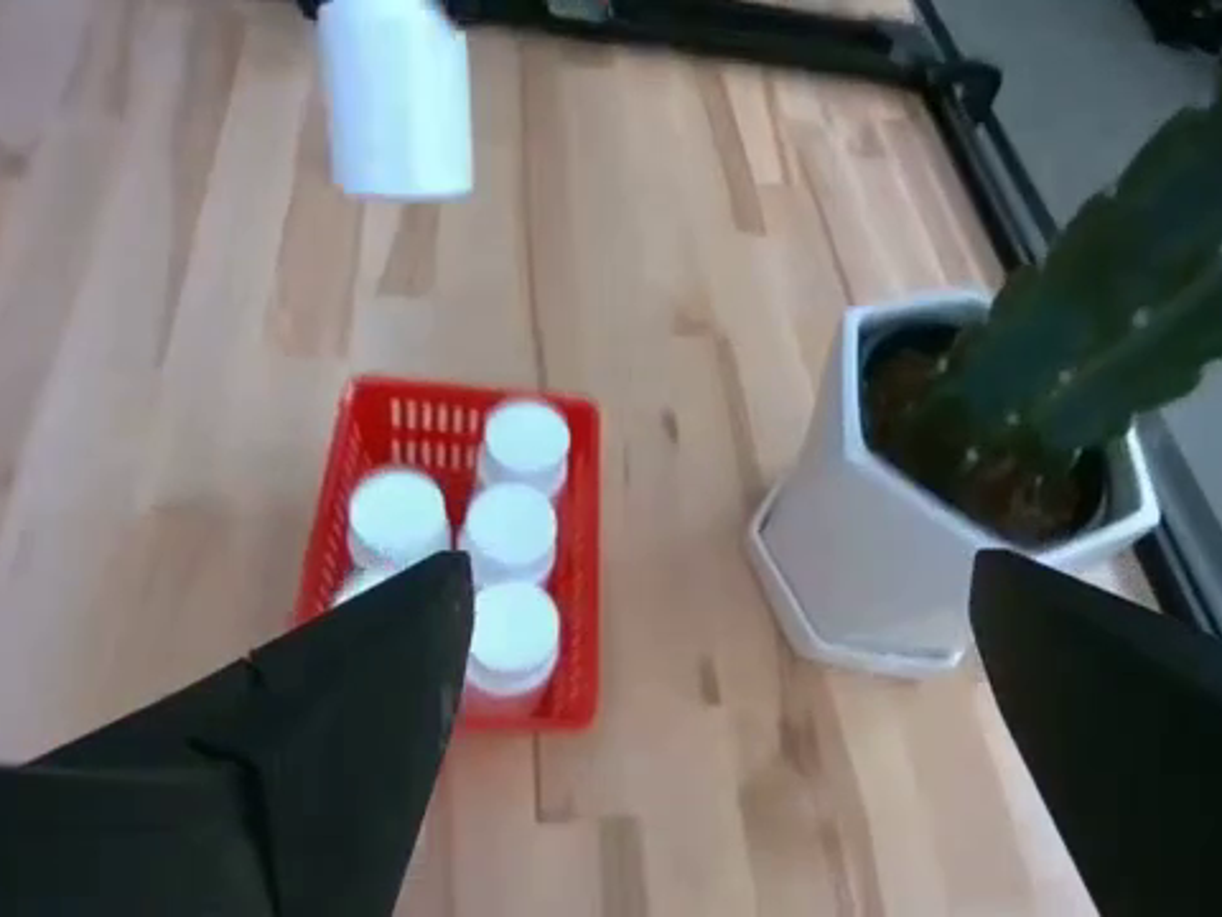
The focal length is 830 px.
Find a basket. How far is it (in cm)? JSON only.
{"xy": [406, 421], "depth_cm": 37.6}
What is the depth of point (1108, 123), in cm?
265.7
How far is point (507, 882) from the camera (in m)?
0.321
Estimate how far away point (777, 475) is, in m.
0.462
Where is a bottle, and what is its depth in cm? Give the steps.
Position in the image: (395, 64)
Endpoints: (326, 102), (469, 96)
Span in the image = √((469 − 326)² + (102 − 96)²) = 143 px
Physical span ≈ 3.8 cm
Distance = focal length × physical span ÷ span in the image = 830 × 3.8 ÷ 143 = 22.1 cm
